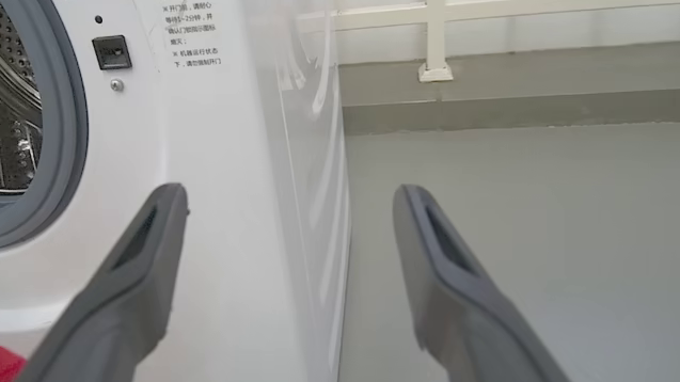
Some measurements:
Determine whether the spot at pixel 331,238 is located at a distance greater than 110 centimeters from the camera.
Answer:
nope
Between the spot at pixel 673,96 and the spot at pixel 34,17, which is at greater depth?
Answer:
spot at pixel 673,96
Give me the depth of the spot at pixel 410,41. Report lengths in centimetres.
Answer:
128.1
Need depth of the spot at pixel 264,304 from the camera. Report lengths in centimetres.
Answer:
40.3
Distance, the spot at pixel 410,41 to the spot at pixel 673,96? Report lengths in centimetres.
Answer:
54.6
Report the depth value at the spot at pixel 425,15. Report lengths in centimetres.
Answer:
118.0
